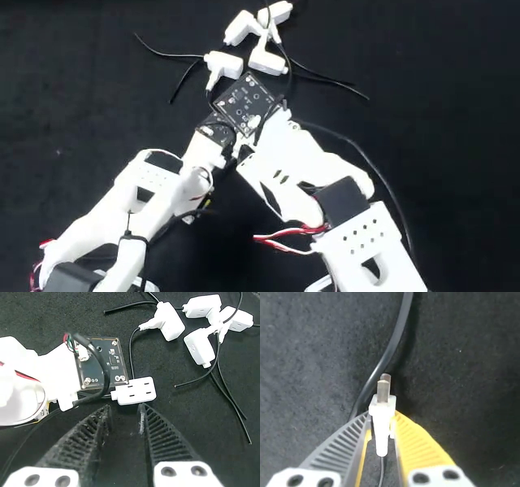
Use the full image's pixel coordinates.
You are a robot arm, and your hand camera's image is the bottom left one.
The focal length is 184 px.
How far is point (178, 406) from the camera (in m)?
0.266
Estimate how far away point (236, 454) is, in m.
0.266
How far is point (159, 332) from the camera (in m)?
0.290
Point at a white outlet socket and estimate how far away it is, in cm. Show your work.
Location: (134, 390)
Edges: (111, 395), (154, 387)
Size in the image = sqrt((154 - 111)^2 + (395 - 387)^2) = 44 px
Actual size ≈ 5.7 cm
Distance from the camera = focal length * actual size / size in the image = 184 * 5.7 / 44 = 23.8 cm
